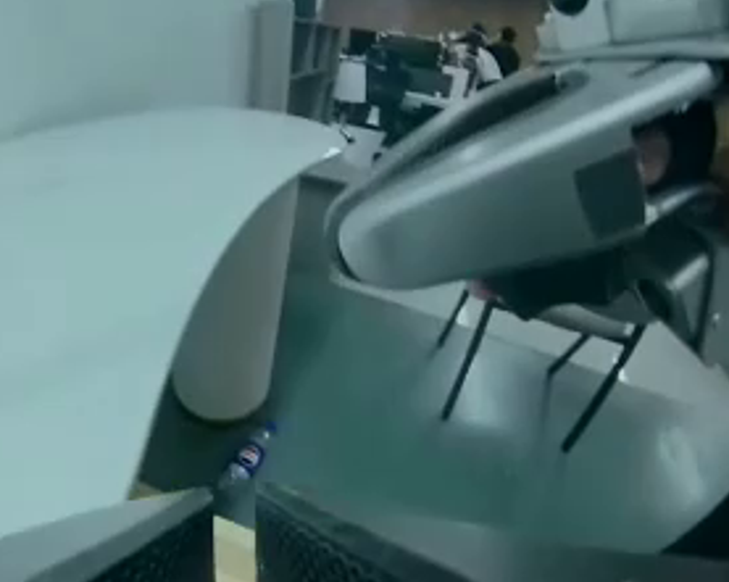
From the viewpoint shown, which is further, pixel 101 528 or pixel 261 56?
pixel 261 56

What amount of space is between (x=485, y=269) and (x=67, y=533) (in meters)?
0.11

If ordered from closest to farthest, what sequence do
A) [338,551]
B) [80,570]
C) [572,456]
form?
1. [80,570]
2. [338,551]
3. [572,456]

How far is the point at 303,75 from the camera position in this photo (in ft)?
5.20

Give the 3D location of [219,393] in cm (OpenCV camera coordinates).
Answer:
(-36.2, 27.1, 95.8)

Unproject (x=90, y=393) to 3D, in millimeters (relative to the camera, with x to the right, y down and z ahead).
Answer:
(-156, 63, 190)

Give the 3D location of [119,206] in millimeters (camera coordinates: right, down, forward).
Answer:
(-263, -96, 374)

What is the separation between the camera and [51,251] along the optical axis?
0.928 ft

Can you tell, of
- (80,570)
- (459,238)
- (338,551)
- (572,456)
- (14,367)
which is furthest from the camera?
(572,456)

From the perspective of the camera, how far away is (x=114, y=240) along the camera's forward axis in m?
0.32

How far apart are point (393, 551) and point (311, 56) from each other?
189.7 cm

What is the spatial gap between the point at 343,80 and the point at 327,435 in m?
1.62

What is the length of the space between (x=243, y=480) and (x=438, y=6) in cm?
582.0

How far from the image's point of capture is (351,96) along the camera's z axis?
6.159 ft

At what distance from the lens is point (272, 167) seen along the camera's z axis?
0.56m

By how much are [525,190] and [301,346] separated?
4.408ft

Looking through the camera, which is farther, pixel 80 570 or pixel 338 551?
pixel 338 551

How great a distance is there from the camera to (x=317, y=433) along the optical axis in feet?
3.67

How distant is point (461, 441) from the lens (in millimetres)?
1251

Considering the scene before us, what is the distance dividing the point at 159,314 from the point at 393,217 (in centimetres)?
22.4

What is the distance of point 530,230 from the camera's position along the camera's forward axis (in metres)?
0.09

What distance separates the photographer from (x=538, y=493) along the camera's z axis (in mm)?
1159

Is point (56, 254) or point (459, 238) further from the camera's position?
point (56, 254)
